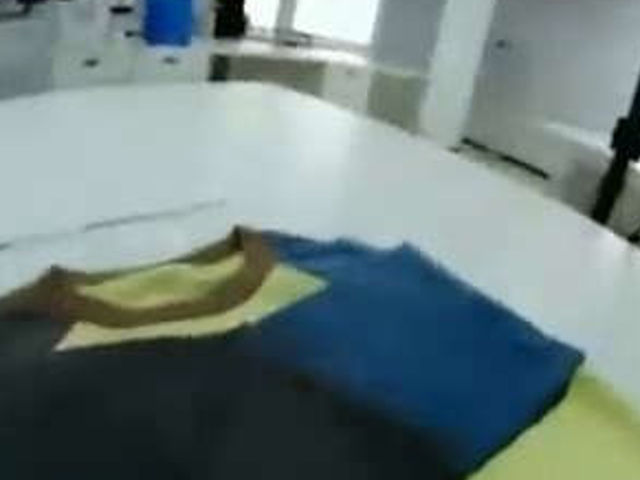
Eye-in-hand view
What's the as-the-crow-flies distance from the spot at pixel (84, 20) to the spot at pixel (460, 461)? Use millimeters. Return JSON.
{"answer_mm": 2227}
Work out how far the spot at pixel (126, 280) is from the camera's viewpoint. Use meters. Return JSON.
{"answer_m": 0.228}
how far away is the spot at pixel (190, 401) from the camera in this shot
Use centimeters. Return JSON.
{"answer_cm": 16.3}
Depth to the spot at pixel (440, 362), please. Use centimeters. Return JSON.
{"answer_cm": 20.8}
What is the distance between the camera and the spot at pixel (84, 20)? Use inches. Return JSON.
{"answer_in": 69.0}
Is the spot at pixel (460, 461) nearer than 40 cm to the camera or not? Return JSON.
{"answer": true}
